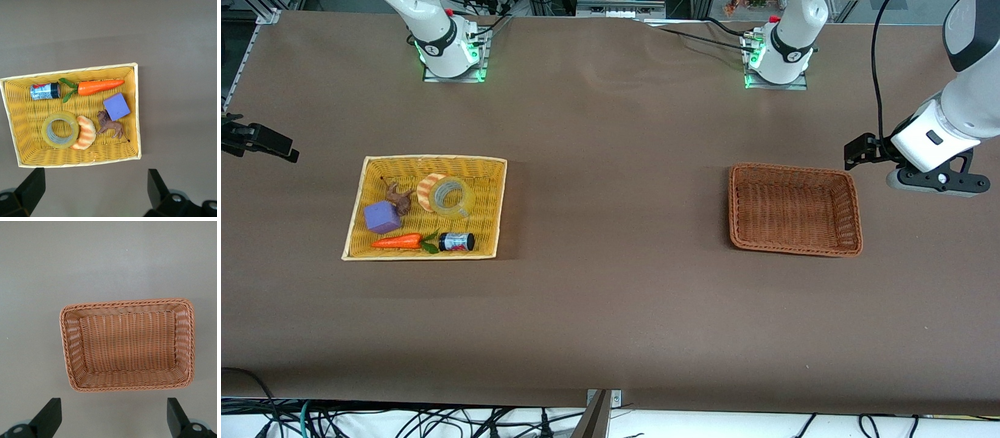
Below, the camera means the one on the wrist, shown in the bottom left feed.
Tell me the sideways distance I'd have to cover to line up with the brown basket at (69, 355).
left by 14.0 cm
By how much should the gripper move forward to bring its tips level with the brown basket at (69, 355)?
about 30.9 cm
